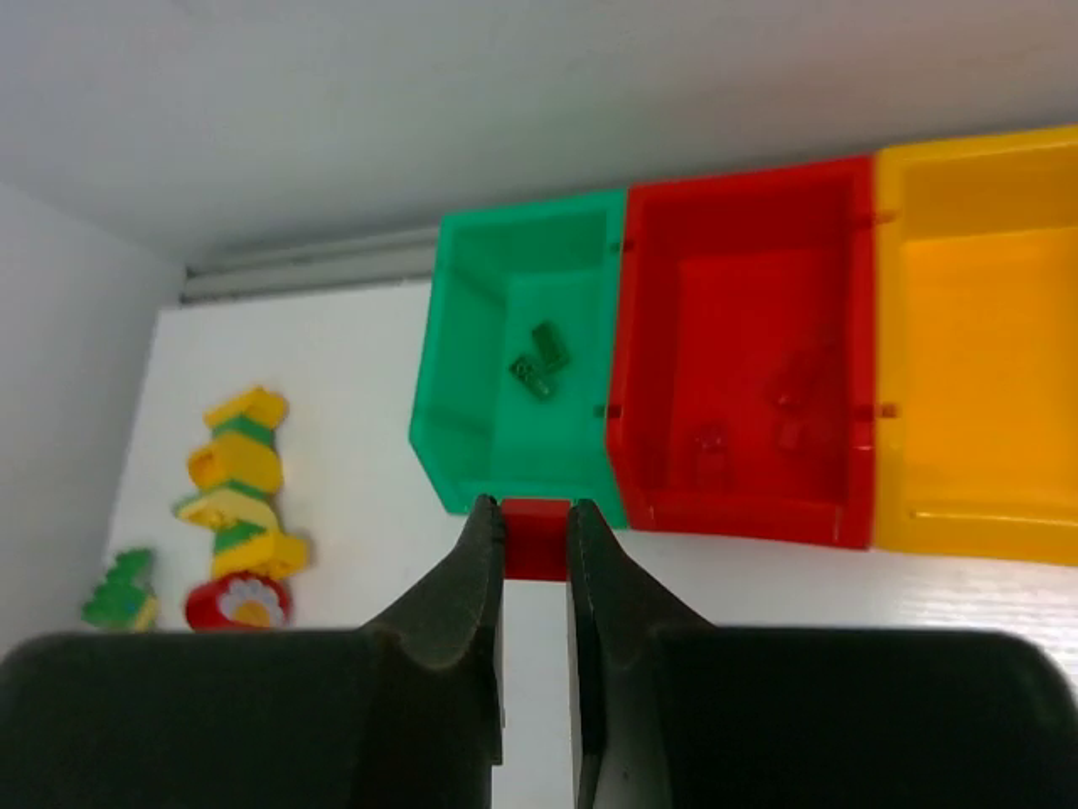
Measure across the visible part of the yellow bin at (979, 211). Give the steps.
Real size ≈ 18.2 cm
Edges: (976, 139), (976, 555)
Size in pixels = 555 − 139 = 416 px
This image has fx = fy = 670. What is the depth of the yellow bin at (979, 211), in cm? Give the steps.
Distance = focal length × real size ÷ size in pixels = 670 × 18.2 ÷ 416 = 29.3 cm
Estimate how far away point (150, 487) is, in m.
0.599
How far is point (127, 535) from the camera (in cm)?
59.9
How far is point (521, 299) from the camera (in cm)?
46.1
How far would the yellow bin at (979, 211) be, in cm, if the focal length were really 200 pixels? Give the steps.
Distance = focal length × real size ÷ size in pixels = 200 × 18.2 ÷ 416 = 8.8 cm
